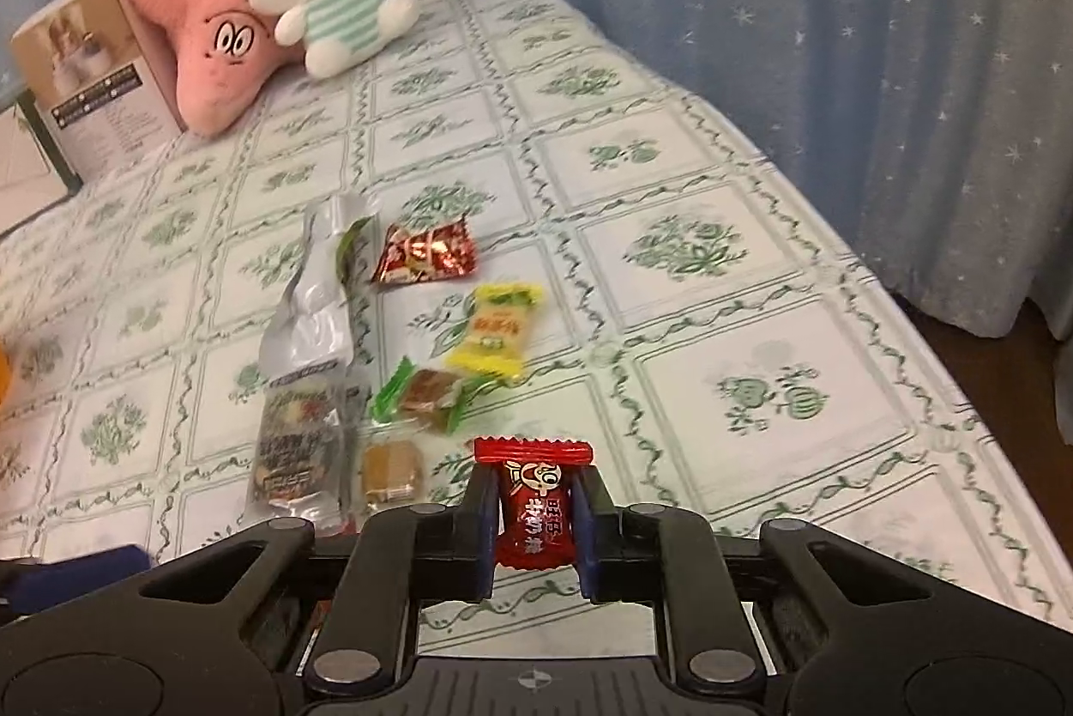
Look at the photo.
Viewing this image upside down (turned, not mirrored), which side of the small red candy @ (532, 479) is the long silver packet @ (305, 369) on, left or right?
right
Is it true or false that the pink plush lies on the side of the dark red wrapper opposite the left?
false
Suppose wrapping paper unrolled sideways across the frame reached the small red candy @ (532, 479) first and the long silver packet @ (305, 369) second. Which edge, right or left, did it start at?
right
Were the carton @ (98, 76) exchanged with an item placed at the very middle of the picture, in which direction, left or right, would the item be carried?
left
From the camera's angle, does the pink plush head right if it's pushed at the dark red wrapper?
yes
